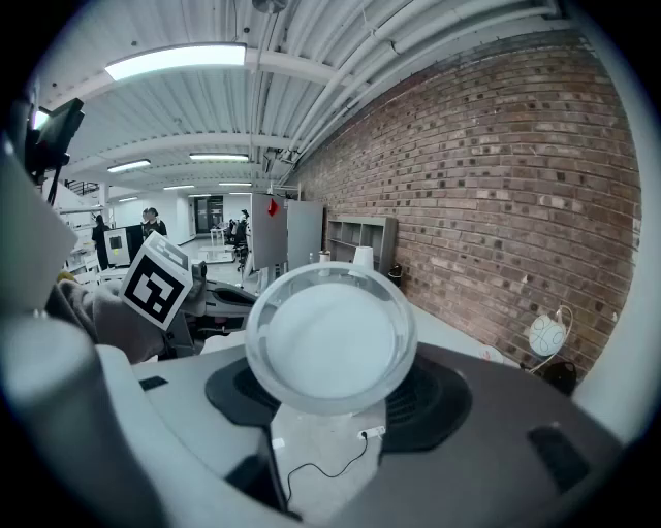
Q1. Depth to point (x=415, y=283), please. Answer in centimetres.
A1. Roughly 101 centimetres.

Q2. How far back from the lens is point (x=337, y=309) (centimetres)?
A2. Roughly 7 centimetres.

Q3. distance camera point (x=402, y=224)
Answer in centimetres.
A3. Roughly 106 centimetres.

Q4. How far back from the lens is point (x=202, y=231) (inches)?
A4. Roughly 173 inches.

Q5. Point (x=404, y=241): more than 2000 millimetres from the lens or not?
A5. No.

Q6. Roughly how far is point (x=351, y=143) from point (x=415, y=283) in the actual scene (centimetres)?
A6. Roughly 157 centimetres.

